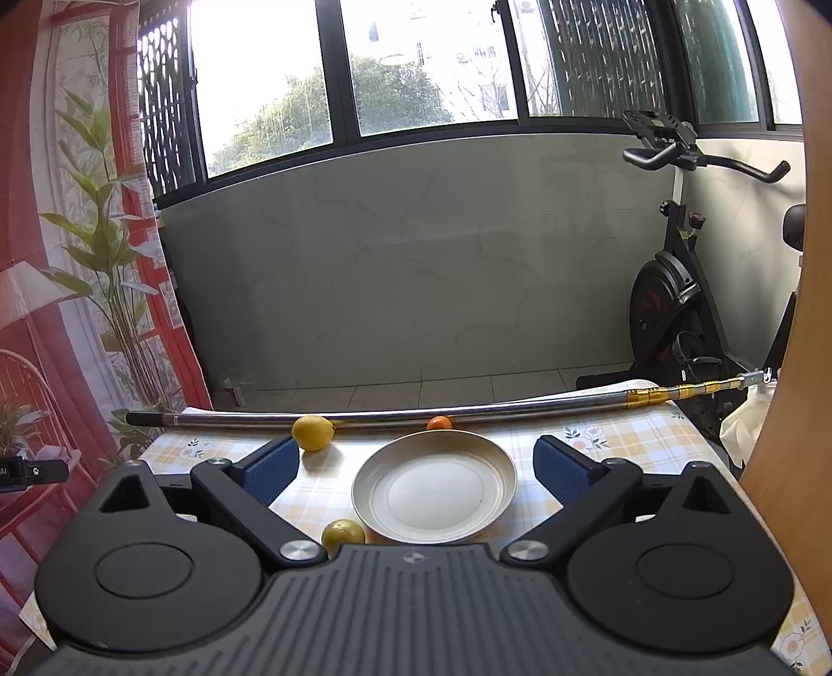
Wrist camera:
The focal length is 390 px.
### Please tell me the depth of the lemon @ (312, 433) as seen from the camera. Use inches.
21in.

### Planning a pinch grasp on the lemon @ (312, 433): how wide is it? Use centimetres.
6cm, roughly.

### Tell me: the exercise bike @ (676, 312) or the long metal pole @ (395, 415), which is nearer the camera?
The long metal pole is nearer the lens.

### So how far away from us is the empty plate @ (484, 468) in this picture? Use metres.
Roughly 0.46m.

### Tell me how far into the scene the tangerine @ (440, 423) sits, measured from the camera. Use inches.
Looks like 21in.

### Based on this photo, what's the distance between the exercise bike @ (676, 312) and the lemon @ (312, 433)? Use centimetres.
It comes to 104cm.

